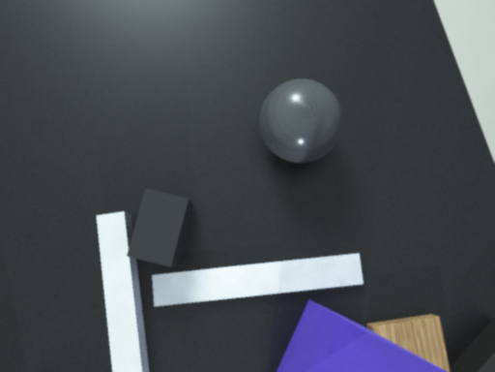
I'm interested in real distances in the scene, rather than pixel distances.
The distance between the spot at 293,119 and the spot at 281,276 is 12.9 cm.
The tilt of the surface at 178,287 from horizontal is 0 deg.
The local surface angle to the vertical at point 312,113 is 80 deg.
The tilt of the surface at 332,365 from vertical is 27 deg.
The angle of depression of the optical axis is 81 deg.
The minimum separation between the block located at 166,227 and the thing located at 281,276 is 0.5 cm.
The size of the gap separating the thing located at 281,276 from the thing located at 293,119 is 8.0 cm.
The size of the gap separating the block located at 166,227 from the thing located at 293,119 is 7.6 cm.
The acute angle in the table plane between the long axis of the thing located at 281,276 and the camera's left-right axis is 6 deg.
